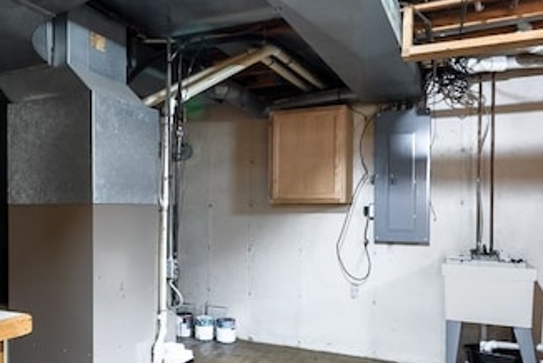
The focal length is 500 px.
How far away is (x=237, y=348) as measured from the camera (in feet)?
14.7

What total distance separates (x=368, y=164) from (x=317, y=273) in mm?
1080

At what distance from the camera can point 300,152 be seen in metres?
4.49

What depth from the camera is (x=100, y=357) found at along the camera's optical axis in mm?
2334

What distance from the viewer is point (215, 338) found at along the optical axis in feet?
15.4

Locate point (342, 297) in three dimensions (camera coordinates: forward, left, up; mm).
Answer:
(4508, -597, -1031)

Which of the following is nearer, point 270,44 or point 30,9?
point 30,9

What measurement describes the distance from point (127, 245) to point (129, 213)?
17 cm

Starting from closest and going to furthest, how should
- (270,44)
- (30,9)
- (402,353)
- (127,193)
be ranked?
(30,9) < (127,193) < (270,44) < (402,353)

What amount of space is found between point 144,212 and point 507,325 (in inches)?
99.5

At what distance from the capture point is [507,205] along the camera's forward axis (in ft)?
13.6

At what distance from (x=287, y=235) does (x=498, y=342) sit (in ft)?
6.08

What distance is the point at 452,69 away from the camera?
13.5 ft

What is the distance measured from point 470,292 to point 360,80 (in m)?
1.61

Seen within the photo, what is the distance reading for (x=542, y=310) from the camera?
4031mm

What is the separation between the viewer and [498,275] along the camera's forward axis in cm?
352

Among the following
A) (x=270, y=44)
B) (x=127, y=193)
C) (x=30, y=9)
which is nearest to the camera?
(x=30, y=9)

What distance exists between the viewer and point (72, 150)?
232 centimetres

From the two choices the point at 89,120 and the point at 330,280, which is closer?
the point at 89,120

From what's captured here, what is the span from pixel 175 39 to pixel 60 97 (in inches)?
37.5

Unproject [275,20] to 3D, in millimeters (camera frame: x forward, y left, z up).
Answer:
(3152, -4, 981)

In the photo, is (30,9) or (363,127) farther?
(363,127)

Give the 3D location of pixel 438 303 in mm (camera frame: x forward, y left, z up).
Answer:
(4221, -1308, -994)
